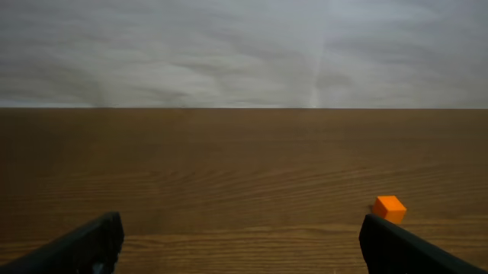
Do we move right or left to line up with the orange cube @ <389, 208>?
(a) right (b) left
(a)
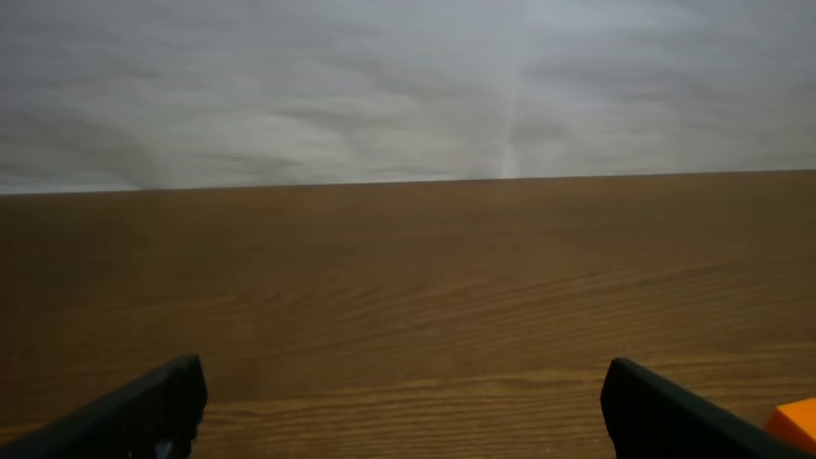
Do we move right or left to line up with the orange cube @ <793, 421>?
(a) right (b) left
(a)
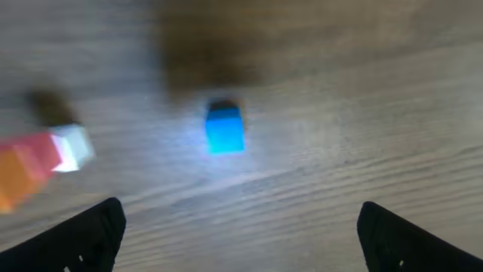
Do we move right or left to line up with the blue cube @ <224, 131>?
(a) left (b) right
(a)
